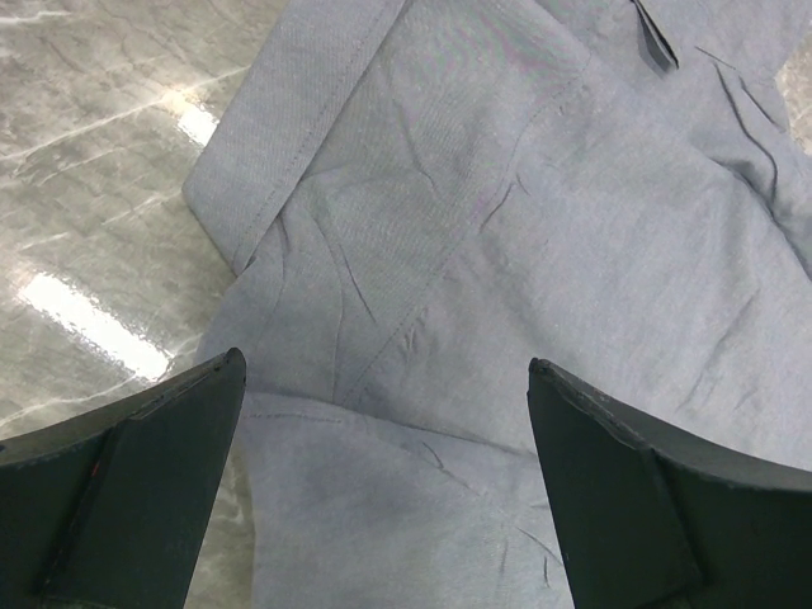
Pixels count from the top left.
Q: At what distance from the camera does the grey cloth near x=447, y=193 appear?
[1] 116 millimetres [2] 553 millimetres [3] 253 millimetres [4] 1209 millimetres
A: 3
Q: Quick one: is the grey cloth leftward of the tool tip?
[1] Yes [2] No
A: 2
